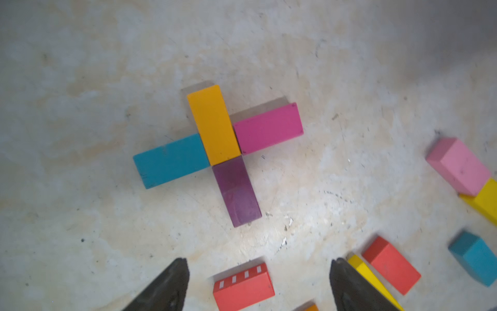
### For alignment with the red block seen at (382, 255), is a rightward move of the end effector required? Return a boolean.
True

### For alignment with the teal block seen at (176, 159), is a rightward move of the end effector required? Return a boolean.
False

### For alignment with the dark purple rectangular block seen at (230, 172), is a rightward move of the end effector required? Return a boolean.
False

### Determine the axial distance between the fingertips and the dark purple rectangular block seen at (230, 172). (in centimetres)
7.4cm

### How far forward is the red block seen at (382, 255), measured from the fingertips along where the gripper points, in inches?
2.3in

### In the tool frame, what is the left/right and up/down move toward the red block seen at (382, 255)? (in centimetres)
Right: 13.4cm, then down: 7.4cm

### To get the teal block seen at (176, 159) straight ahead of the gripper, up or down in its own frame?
Up

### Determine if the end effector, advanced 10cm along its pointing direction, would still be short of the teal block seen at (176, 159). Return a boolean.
False

